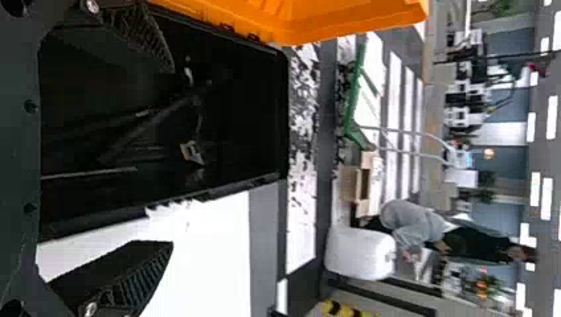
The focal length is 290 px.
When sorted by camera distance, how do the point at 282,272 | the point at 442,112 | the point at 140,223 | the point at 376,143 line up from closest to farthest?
the point at 140,223 < the point at 282,272 < the point at 376,143 < the point at 442,112

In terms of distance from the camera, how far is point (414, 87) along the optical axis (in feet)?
17.08

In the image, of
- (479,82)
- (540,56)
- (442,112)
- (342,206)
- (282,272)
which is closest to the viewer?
(282,272)

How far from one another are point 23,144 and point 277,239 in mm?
1906

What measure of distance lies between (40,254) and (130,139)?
0.491 feet

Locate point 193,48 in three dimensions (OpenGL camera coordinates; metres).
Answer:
(-0.102, 0.128, -0.335)

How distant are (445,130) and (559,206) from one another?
3137 millimetres

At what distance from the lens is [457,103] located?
7900 mm

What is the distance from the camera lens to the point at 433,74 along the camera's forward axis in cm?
584.8

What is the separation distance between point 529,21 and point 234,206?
574.02 inches

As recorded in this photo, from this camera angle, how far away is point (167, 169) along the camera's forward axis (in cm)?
40.1

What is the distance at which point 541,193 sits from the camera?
837.0 centimetres

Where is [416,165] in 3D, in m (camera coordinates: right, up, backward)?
(2.741, -0.174, -5.789)

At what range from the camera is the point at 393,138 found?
432.6 centimetres

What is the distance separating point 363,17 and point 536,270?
35.844 ft

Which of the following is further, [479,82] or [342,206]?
[479,82]

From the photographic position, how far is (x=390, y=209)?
9.338 feet

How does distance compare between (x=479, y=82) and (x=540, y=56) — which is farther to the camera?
(x=479, y=82)

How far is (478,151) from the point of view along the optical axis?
34.928ft

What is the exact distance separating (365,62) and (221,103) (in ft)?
7.94

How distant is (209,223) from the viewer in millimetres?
482

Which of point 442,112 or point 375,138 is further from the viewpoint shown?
point 442,112

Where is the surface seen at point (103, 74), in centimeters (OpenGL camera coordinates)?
(-20.4, 9.6, -32.8)
